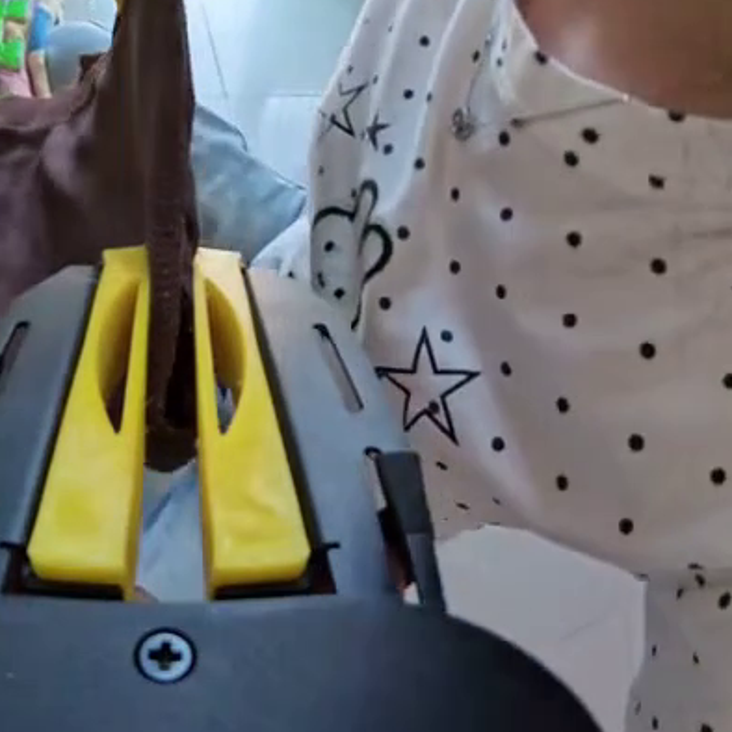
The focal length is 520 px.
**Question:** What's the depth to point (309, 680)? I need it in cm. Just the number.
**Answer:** 5.4

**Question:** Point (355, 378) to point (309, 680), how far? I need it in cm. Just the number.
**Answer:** 5.2

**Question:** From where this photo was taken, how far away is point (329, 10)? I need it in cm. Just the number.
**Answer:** 167.1

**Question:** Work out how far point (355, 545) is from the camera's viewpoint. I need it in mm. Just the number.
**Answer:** 74

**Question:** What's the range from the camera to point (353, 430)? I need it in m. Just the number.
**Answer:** 0.087

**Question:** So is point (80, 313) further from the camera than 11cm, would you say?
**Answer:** No.

